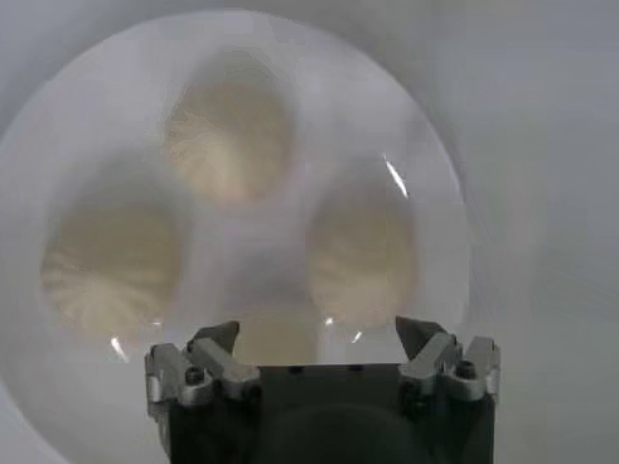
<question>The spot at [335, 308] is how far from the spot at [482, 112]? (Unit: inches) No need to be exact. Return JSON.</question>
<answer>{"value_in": 7}</answer>
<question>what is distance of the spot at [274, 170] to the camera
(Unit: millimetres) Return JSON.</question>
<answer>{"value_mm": 289}</answer>
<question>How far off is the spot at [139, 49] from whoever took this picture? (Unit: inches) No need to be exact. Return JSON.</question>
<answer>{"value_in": 10}</answer>
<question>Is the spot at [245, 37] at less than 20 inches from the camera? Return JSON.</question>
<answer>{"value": true}</answer>
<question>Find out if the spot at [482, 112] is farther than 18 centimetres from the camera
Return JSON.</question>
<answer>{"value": true}</answer>
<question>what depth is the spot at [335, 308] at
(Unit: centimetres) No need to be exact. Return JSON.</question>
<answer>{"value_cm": 30}</answer>
